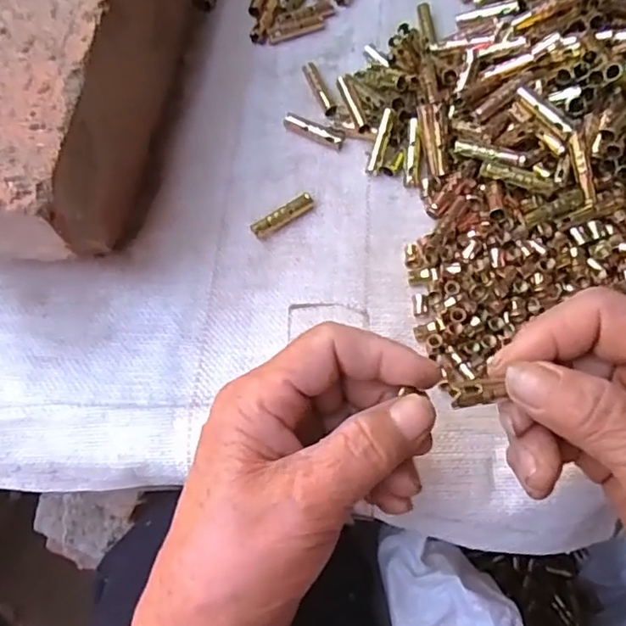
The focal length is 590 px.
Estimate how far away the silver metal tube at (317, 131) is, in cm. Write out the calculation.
Endpoints: (283, 120), (343, 143)
Real size ≈ 4.0 cm
Size in pixels = √((343 − 283)² + (143 − 120)²) = 64 px
Distance from the camera = focal length × real size ÷ size in pixels = 590 × 4.0 ÷ 64 = 36.9 cm
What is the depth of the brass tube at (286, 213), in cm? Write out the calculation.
Endpoints: (254, 234), (312, 198)
Real size ≈ 4.0 cm
Size in pixels = √((312 − 254)² + (234 − 198)²) = 68 px
Distance from the camera = focal length × real size ÷ size in pixels = 590 × 4.0 ÷ 68 = 34.7 cm
